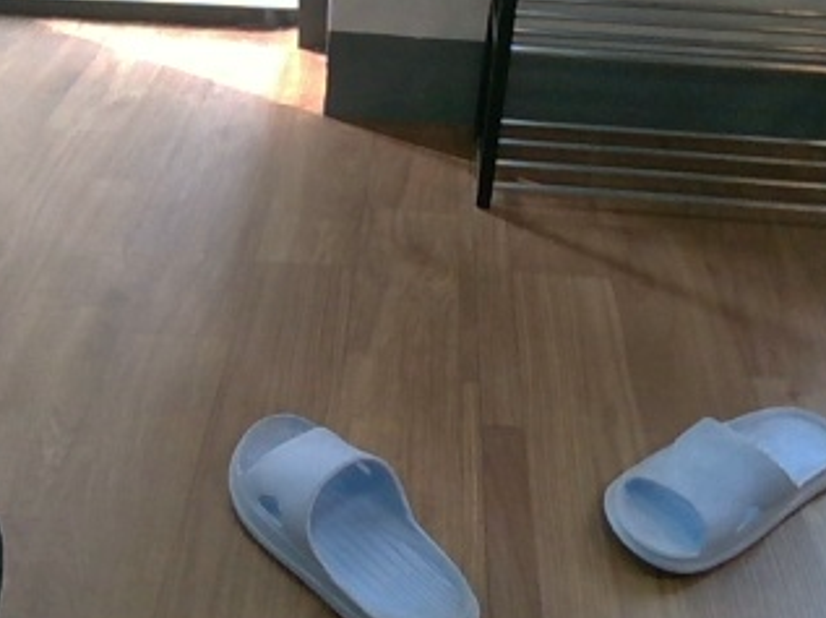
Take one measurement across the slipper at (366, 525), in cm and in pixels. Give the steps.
Actual span ≈ 9.8 cm
Edge pixels: (311, 589), (400, 487)
Span in pixels = sqrt((400 - 311)^2 + (589 - 487)^2) = 135 px
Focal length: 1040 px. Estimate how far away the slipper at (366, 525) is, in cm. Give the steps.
Depth = focal length * actual span / span in pixels = 1040 * 9.8 / 135 = 75.5 cm
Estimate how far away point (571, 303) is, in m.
1.020
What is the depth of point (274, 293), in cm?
102.6
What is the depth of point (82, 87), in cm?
146.2
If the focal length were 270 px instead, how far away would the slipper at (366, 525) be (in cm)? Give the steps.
Depth = focal length * actual span / span in pixels = 270 * 9.8 / 135 = 19.6 cm
